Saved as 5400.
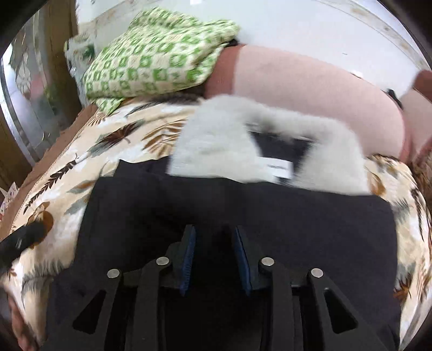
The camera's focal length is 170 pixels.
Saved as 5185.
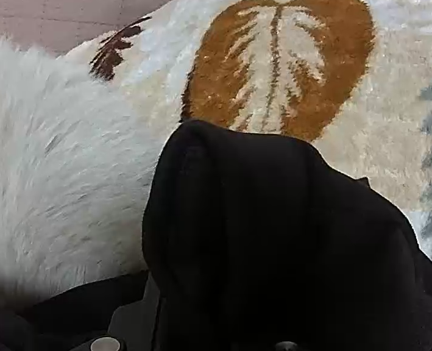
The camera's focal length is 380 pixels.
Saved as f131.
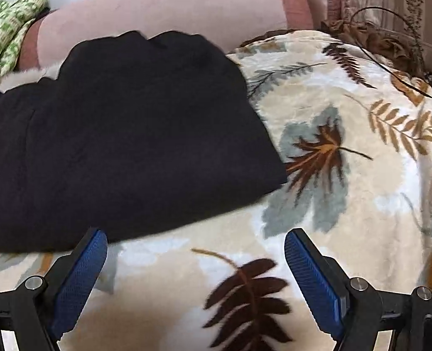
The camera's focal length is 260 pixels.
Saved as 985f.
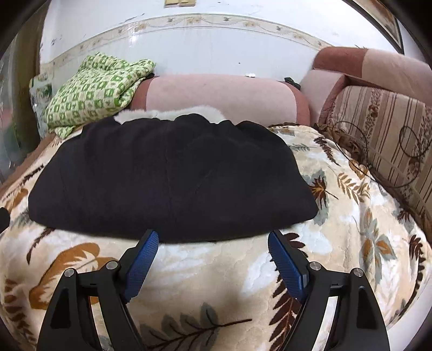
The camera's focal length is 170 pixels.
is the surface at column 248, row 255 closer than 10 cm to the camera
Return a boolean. false
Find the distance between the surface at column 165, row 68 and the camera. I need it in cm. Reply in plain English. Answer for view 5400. 31.0 cm, roughly.
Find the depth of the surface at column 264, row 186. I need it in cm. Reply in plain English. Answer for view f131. Depth: 18.7 cm.
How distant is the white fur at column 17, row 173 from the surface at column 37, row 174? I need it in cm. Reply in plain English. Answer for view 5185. Around 0.8 cm, point to point.
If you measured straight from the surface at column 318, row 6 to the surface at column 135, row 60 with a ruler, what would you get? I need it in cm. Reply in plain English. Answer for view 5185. approx 13.3 cm
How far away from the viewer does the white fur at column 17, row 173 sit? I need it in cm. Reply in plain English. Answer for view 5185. Maybe 12.3 cm.
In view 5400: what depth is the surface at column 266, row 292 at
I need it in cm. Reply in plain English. Roughly 6.1 cm from the viewpoint.
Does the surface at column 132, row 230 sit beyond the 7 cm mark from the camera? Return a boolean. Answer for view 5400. true
